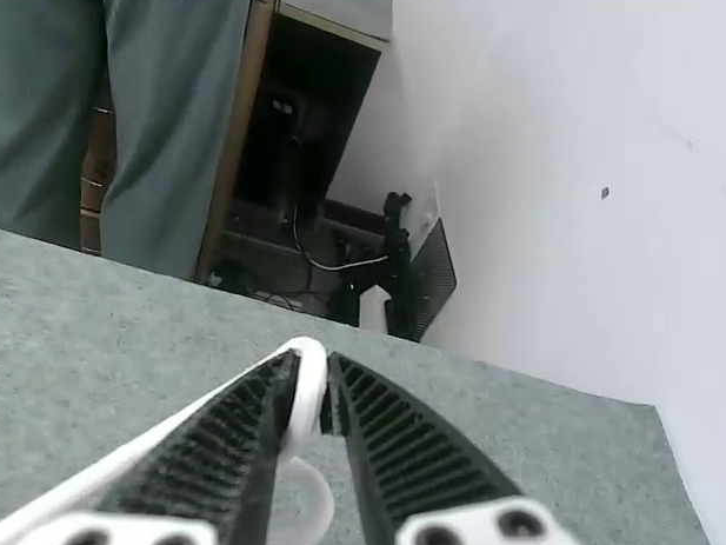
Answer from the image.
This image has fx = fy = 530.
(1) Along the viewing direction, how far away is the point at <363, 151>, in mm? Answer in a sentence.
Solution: It's 1928 mm away.
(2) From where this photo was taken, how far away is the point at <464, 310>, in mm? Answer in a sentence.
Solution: Its depth is about 1256 mm.
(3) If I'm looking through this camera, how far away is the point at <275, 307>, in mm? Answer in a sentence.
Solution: The depth is 529 mm.
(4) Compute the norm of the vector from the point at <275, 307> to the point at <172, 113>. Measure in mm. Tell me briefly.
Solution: Looks like 502 mm.
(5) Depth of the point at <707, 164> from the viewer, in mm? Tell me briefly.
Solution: Roughly 662 mm from the viewpoint.
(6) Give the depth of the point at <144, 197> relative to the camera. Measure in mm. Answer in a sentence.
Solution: The camera is 964 mm from the point at <144, 197>.
